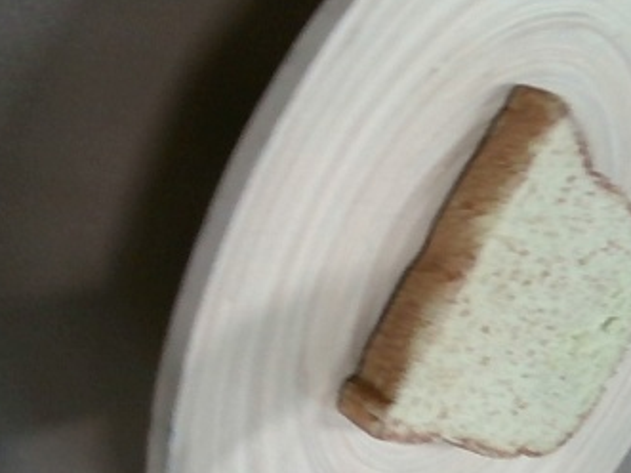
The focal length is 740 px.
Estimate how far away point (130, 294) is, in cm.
18.2
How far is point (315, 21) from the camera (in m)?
0.144
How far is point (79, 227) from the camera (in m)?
0.165
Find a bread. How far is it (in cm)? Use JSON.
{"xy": [525, 300], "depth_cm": 25.8}
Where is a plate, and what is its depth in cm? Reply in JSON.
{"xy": [620, 14], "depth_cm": 24.4}
